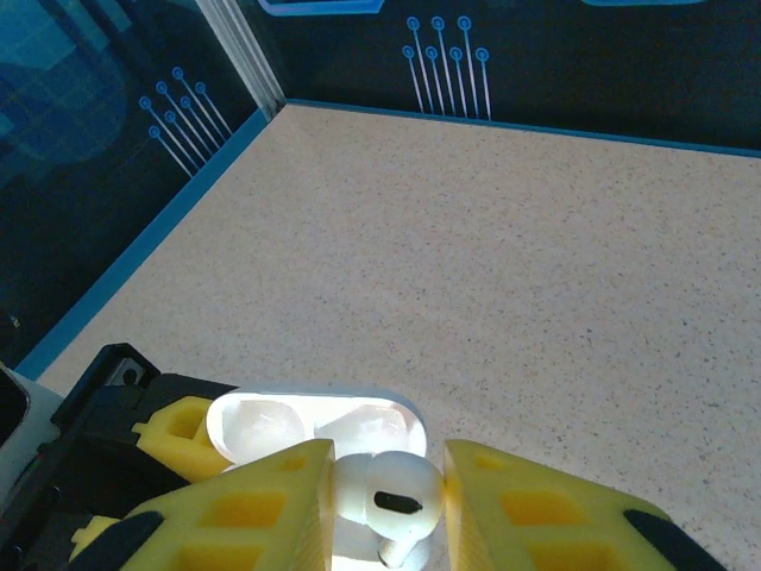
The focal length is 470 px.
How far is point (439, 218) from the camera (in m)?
0.561
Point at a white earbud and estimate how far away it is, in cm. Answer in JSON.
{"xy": [389, 493], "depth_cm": 8.3}
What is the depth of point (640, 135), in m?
0.557
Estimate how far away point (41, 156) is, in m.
0.615
